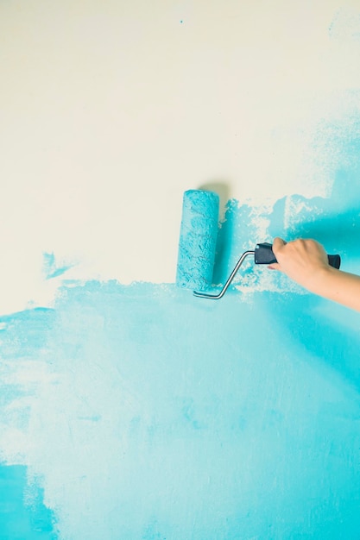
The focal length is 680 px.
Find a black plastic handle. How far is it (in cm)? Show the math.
Position in the image: (271, 259)
Endpoints: (255, 253), (340, 261)
Size in the image = sqrt((340 - 255)**2 + (261 - 253)**2) = 85 px
Actual size ~ 13.4 cm
Depth = focal length * actual size / size in the image = 680 * 13.4 / 85 = 107.2 cm
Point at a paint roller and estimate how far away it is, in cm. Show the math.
Position in the image: (207, 241)
Endpoints: (181, 229), (338, 267)
Size in the image = sqrt((338 - 181)**2 + (267 - 229)**2) = 162 px
Actual size ~ 26.0 cm
Depth = focal length * actual size / size in the image = 680 * 26.0 / 162 = 109.1 cm
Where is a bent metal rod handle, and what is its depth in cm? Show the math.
Position in the image: (259, 258)
Endpoints: (193, 291), (338, 256)
Size in the image = sqrt((338 - 193)**2 + (291 - 256)**2) = 149 px
Actual size ~ 23.3 cm
Depth = focal length * actual size / size in the image = 680 * 23.3 / 149 = 106.3 cm
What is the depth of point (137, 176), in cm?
115.7
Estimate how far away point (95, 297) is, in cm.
116.1
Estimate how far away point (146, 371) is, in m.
1.16
